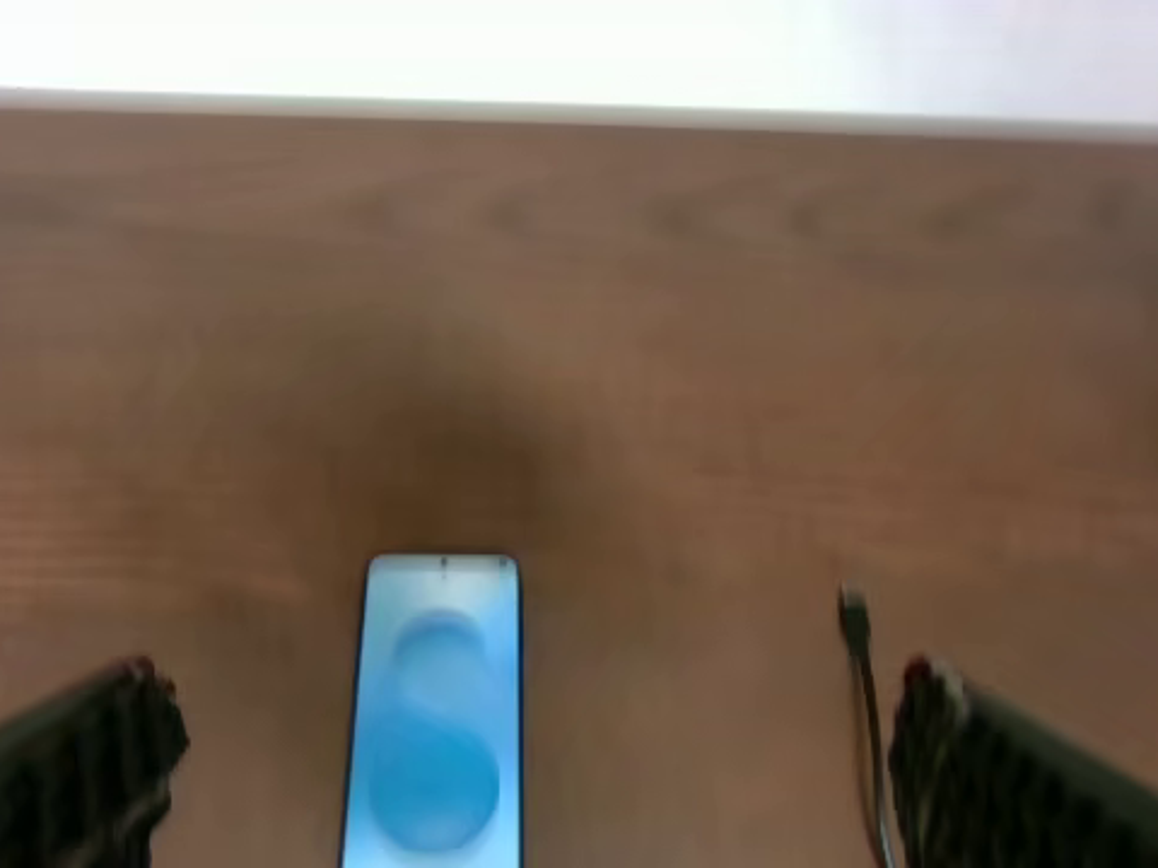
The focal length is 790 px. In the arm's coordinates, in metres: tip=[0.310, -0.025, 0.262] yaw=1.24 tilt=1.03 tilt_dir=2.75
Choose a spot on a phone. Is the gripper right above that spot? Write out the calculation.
Phone: pixel (433, 792)
Going straight down, the gripper lands at: (473, 867)
Error right in the picture ≈ -0.019 m
Error up in the picture ≈ 0.027 m
Picture right, in the arm's axes = (cos(yaw), sin(yaw)) = (cos(1.24), sin(1.24)) = (0.325, 0.946)
Picture up, in the arm's axes = (-sin(yaw), cos(yaw)) = (-0.946, 0.325)
Move = error right * picture right + error up * picture up = -0.019 * (0.325, 0.946) + 0.027 * (-0.946, 0.325) = (-0.032, -0.009) m
Target = tip + move = (0.310, -0.025) + (-0.032, -0.009) = (0.278, -0.034) m
Distance to move = sqrt((-0.032)^2 + (-0.009)^2) = 0.033 m
Lined up (within 0.02 m)? 0.033 >= 0.02, so no
